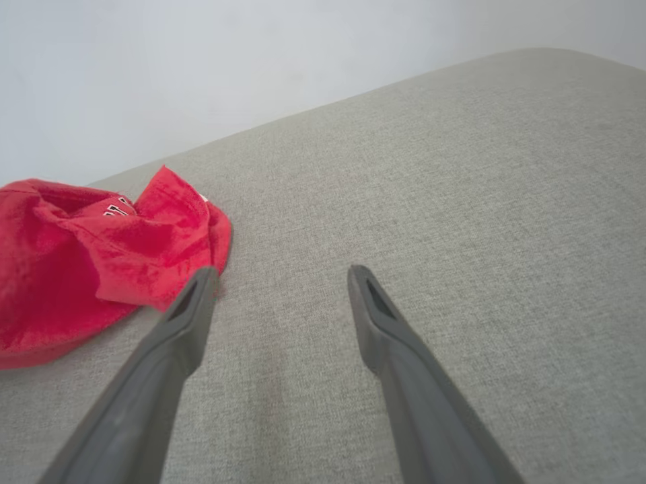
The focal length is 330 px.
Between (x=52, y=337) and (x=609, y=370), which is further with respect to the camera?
(x=52, y=337)

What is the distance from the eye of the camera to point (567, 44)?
50.4cm

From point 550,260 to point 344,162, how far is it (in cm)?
14.0

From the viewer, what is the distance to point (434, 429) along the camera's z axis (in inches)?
2.39

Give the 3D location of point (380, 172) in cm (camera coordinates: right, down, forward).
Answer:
(3.8, -4.6, 22.4)

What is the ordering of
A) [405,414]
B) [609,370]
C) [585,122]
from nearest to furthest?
[405,414] → [609,370] → [585,122]

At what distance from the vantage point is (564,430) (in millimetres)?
112

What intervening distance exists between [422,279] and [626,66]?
30.6 centimetres

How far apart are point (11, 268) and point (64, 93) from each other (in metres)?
0.447

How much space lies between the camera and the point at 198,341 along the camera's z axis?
0.084 metres

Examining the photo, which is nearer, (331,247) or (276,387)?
(276,387)

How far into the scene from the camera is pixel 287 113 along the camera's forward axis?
0.518 meters

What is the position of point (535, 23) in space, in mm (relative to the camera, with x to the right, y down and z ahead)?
(304, -313, 484)

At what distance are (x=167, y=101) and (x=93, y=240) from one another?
406 millimetres

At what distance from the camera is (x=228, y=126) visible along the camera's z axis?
51.7 cm

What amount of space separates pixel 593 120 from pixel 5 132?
725mm

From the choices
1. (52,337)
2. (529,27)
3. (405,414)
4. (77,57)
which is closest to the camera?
(405,414)

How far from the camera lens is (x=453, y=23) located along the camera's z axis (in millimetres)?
473

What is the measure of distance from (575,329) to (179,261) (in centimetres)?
18.8

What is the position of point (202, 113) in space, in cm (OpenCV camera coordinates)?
(-18.8, -20.0, 50.0)

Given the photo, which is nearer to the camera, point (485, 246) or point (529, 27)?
point (485, 246)

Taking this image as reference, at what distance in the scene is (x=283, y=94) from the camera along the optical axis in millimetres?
501

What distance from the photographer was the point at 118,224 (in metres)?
0.170
